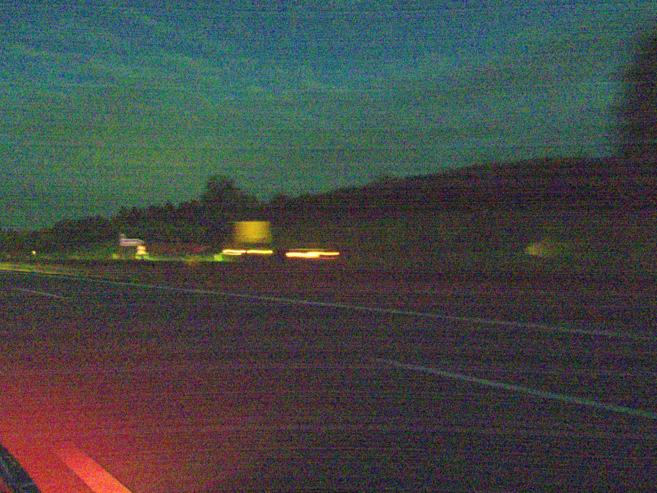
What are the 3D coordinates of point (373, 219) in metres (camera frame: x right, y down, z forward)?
(5.14, -3.03, 46.95)

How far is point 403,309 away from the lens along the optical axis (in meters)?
9.77

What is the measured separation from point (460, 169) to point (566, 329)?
134 ft

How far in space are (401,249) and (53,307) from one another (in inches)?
1185

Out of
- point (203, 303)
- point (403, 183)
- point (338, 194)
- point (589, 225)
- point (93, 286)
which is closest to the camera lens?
point (203, 303)

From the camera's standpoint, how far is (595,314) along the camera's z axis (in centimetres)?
789

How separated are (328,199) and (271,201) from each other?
16574mm

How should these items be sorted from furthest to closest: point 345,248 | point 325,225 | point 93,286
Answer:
point 325,225 > point 345,248 > point 93,286

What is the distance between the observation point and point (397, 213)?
4434 cm

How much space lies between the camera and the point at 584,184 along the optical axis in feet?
118

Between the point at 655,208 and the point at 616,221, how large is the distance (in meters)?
2.54

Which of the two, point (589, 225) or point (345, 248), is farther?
point (345, 248)

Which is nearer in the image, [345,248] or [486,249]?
[486,249]

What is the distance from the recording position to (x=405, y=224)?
41.3 meters

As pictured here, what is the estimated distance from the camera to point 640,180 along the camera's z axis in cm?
2852

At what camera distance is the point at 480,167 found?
41.3 meters

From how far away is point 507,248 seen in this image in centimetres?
3126

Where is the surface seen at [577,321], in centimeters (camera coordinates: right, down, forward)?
(469, 138, 785)

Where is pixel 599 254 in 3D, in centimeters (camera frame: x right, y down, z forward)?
(1763, 50, 2710)

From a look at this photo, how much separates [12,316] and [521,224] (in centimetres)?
3354

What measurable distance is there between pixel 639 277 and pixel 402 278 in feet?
16.0

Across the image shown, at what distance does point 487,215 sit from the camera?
120 ft

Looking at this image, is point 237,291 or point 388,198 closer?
point 237,291
